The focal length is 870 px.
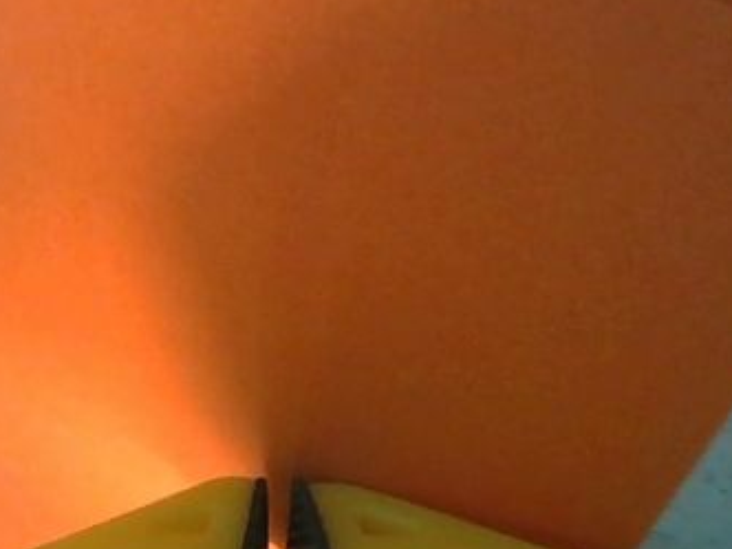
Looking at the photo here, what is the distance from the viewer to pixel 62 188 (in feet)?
0.305

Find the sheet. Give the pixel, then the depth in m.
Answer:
[336, 148], 0.074 m

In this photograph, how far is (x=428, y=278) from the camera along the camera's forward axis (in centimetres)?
7.5

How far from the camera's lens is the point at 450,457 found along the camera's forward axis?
0.265 ft

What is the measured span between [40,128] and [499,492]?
6.0 centimetres

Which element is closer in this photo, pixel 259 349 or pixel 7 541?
pixel 259 349

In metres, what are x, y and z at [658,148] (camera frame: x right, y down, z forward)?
(0.020, -0.009, 0.062)

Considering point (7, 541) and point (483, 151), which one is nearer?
point (483, 151)

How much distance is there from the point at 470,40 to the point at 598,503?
4.0 cm

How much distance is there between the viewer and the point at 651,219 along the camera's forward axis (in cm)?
6.5

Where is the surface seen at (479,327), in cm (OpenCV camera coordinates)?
(0.9, 0.4, 7.4)

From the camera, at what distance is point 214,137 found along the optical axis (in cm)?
8.0

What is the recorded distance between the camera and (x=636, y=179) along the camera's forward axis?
0.210ft

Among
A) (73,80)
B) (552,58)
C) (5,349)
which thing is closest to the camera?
(552,58)

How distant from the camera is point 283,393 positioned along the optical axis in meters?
0.088

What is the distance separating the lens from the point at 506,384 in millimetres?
75

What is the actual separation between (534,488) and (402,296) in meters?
0.020

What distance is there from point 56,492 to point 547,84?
3.42 inches
